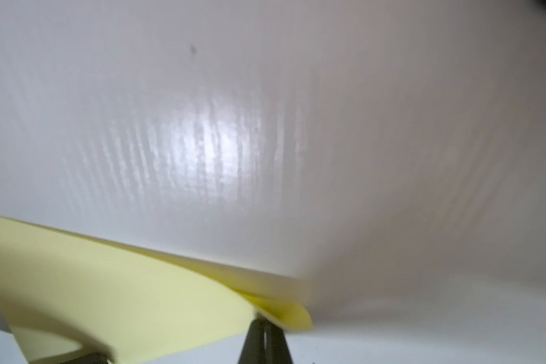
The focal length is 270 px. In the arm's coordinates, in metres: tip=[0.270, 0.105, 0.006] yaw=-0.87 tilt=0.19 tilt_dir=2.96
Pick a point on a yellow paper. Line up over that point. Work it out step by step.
Yellow paper: at (85, 294)
Going straight down, the gripper lands at: (263, 334)
Gap right in the image ≈ -0.073 m
Gap up in the image ≈ 0.000 m
Image right, in the arm's axes = (cos(yaw), sin(yaw)) = (cos(-0.87), sin(-0.87)) = (0.645, -0.764)
Image up, in the arm's axes = (-sin(yaw), cos(yaw)) = (0.764, 0.645)
Move = gap right * image right + gap up * image up = -0.073 * (0.645, -0.764) + 0.000 * (0.764, 0.645) = (-0.047, 0.056) m
New position = tip + move = (0.270, 0.105) + (-0.047, 0.056) = (0.223, 0.161) m
Length of the move = sqrt((-0.047)^2 + 0.056^2) = 0.073 m
Lined up already (within 0.02 m)? 0.073 >= 0.02, so no
